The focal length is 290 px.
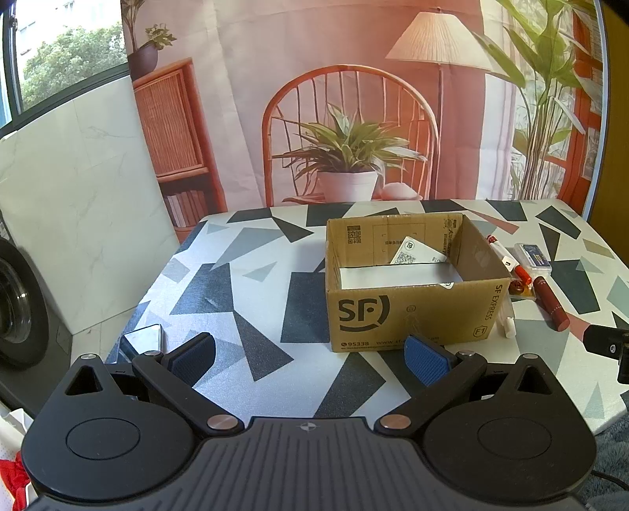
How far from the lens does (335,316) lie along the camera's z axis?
0.30m

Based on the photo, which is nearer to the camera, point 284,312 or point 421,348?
point 421,348

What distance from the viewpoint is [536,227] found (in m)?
0.52

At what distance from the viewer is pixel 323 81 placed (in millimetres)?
550

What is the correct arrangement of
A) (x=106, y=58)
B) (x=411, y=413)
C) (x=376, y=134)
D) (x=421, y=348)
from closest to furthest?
(x=411, y=413)
(x=421, y=348)
(x=376, y=134)
(x=106, y=58)

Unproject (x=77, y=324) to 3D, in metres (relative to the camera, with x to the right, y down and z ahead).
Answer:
(-1.238, 0.319, 1.177)

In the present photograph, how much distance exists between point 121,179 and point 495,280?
130.8 cm

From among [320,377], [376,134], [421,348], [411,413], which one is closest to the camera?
[411,413]

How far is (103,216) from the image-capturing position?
1.06m

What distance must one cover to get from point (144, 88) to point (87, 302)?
3.693 feet

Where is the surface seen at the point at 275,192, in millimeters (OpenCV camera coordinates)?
(-88, -189, 739)

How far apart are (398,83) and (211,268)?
1.808 feet

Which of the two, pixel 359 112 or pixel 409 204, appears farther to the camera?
pixel 409 204

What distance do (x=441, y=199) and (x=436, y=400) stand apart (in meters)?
0.71

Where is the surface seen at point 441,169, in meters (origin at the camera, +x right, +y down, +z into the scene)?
(0.323, -0.233, 0.638)

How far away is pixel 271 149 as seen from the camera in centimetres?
66.8

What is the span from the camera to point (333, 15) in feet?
1.47

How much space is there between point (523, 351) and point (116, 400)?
1.358ft

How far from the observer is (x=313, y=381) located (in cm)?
32.3

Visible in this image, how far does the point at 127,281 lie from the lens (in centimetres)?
124.4

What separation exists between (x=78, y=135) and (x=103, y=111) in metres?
0.15

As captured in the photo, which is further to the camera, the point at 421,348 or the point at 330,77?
the point at 330,77

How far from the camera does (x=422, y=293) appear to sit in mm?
279
